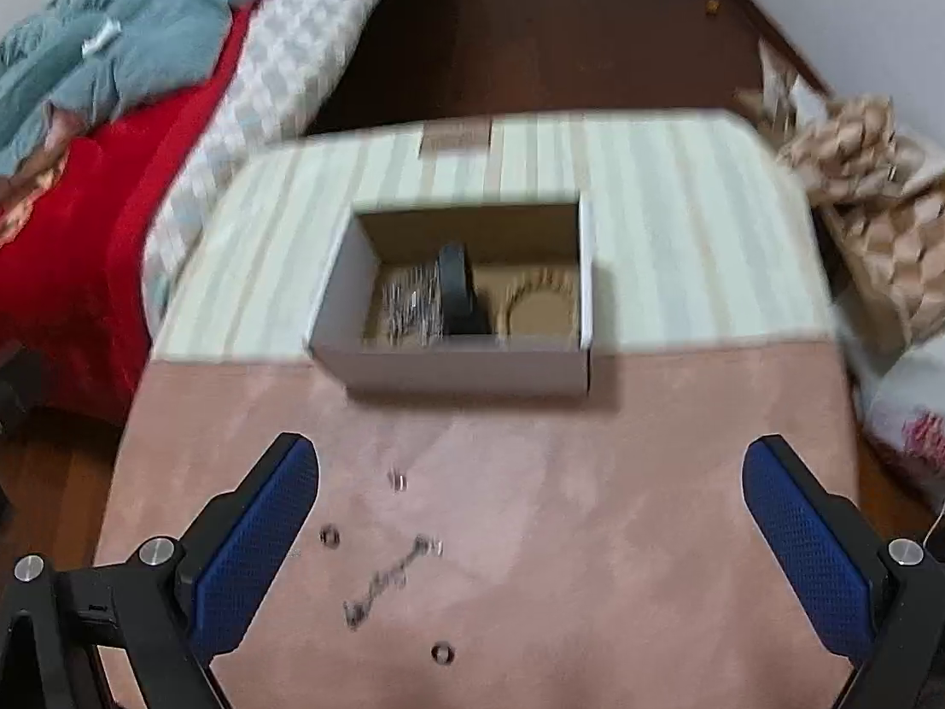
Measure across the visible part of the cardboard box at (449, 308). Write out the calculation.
True span ≈ 14.0 cm
Endpoints: (449, 205), (449, 395)
Span in pixels = 395 - 205 = 190 px
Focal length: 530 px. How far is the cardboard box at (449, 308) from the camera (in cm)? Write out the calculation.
Distance from the camera = focal length · true span / span in pixels = 530 · 14.0 / 190 = 39.1 cm
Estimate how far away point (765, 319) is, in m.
0.38
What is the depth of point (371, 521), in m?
0.32
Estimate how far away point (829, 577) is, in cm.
6.7
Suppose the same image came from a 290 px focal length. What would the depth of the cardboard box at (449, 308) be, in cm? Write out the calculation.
Distance from the camera = focal length · true span / span in pixels = 290 · 14.0 / 190 = 21.4 cm
